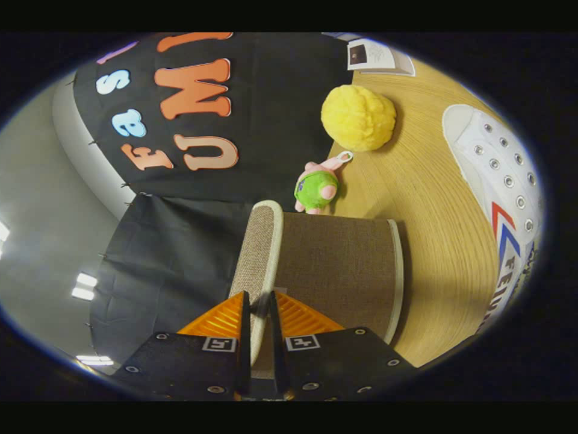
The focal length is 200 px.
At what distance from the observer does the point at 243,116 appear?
1.996ft

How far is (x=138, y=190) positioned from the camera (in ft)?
3.332

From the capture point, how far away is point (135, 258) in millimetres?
867

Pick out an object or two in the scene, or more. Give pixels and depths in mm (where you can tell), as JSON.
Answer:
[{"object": "paper sheet", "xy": [378, 57]}, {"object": "wooden table", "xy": [426, 199]}, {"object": "yellow fuzzy ball", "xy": [359, 118], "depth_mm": 229}, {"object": "brown fabric box", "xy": [342, 265], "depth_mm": 176}, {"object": "white sneaker", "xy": [505, 180]}]

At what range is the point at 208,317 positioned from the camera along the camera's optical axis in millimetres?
90

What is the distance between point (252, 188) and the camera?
0.986m

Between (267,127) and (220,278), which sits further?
(220,278)

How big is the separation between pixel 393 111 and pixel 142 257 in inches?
50.30

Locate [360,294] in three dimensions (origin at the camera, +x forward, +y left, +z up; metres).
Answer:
(0.162, -0.069, -0.080)

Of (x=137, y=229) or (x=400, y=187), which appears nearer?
(x=400, y=187)

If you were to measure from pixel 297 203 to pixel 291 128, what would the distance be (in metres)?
0.327

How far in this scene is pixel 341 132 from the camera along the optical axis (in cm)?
27.1

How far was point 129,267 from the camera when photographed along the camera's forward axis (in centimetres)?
82.9

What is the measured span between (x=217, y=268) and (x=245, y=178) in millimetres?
561

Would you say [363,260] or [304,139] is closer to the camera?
[363,260]

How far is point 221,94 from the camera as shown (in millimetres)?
520

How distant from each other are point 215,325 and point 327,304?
0.105 metres

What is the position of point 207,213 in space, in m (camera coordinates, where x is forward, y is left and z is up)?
(1.113, 0.487, 0.030)
